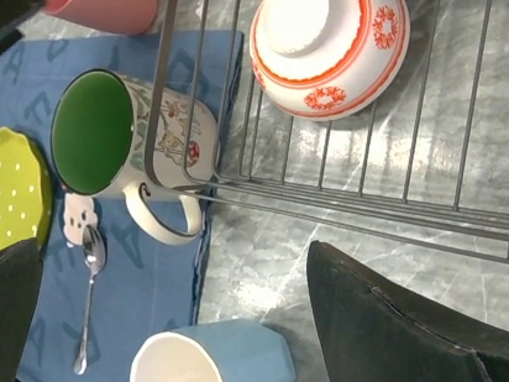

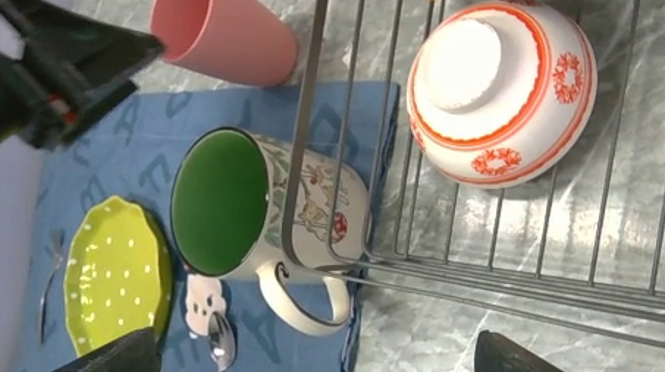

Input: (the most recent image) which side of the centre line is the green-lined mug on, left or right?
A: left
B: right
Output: A
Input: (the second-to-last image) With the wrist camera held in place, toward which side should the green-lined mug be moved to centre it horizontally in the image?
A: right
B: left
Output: A
